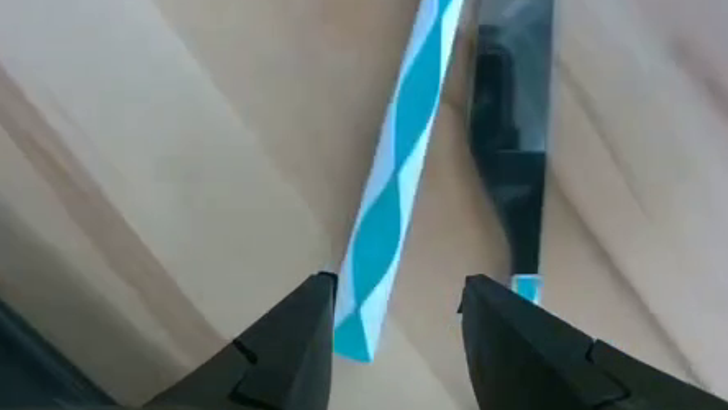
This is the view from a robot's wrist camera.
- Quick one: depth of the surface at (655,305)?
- approximately 13.1cm
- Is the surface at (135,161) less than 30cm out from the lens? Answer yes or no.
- yes
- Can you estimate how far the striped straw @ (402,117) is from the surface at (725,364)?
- approximately 10.1cm
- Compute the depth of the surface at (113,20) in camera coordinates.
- approximately 13.2cm
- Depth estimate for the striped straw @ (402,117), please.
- approximately 12.6cm
